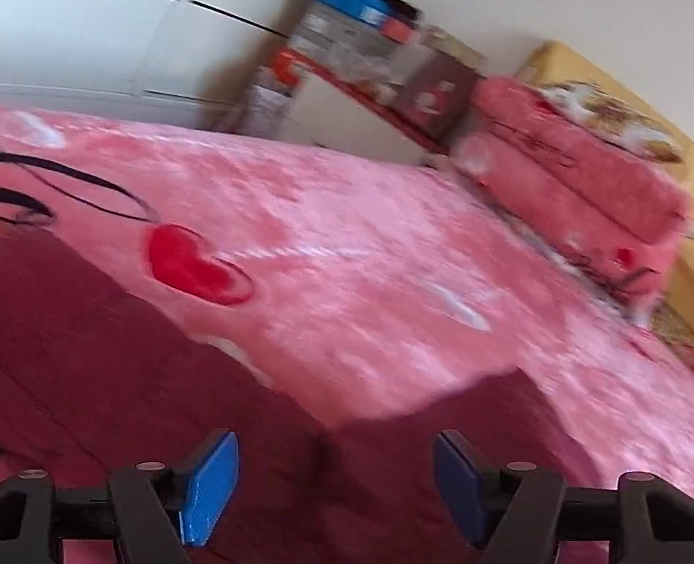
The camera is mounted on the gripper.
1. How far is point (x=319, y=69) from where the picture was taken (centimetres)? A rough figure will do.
168 cm
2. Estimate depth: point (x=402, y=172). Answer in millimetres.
1086 mm
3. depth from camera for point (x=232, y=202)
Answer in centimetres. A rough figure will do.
53 cm
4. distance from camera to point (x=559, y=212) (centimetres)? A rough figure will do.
117 cm
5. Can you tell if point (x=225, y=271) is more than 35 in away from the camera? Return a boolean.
false
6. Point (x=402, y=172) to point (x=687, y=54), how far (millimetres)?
1161 mm
